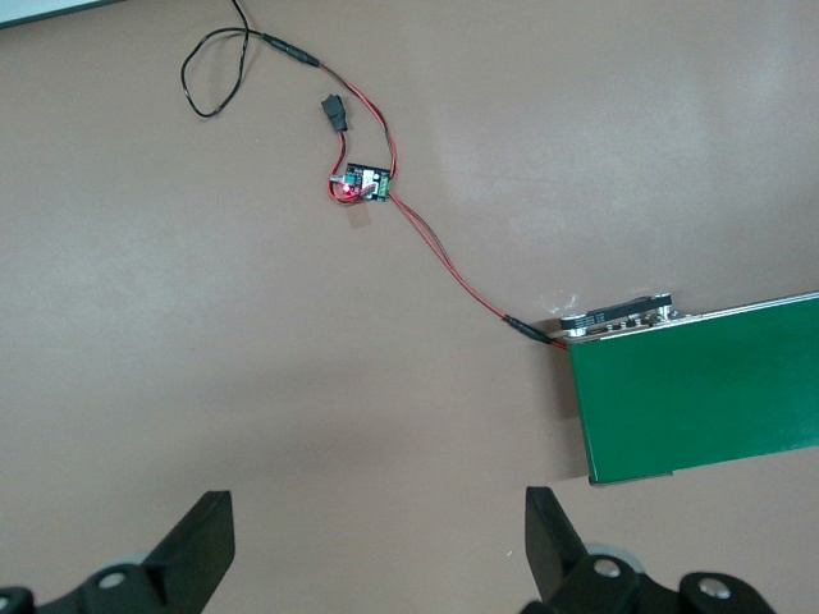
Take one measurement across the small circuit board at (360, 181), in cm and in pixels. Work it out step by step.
Physical span ≈ 4.9 cm
Edges: (343, 178), (387, 186)
Span in pixels = √((387 − 343)² + (186 − 178)²) = 45 px
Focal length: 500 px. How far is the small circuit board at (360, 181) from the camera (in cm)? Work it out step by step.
Distance = focal length × physical span / span in pixels = 500 × 4.9 / 45 = 54.4 cm
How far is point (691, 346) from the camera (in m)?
0.486
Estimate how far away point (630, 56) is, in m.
0.527
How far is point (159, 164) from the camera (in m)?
0.565
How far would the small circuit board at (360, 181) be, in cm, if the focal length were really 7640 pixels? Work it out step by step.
Distance = focal length × physical span / span in pixels = 7640 × 4.9 / 45 = 831.9 cm
